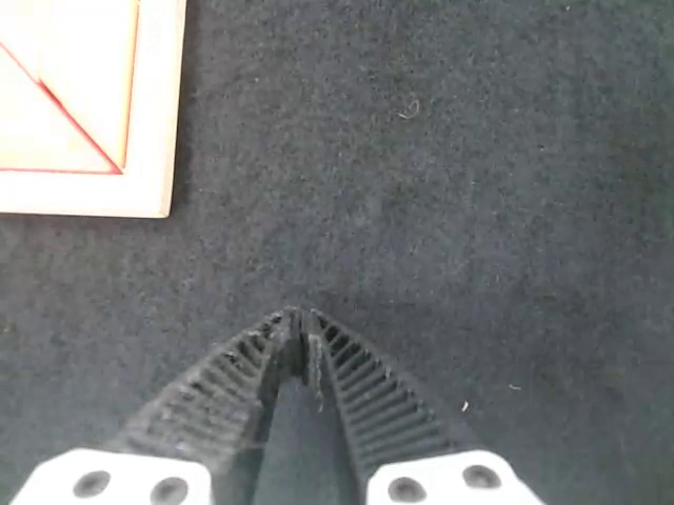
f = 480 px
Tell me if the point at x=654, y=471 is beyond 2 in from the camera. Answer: yes
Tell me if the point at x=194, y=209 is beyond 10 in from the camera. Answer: no
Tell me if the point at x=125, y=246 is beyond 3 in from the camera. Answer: yes
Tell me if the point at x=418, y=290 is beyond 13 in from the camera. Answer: no
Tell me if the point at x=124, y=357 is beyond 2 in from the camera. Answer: yes
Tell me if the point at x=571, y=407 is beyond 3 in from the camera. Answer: yes
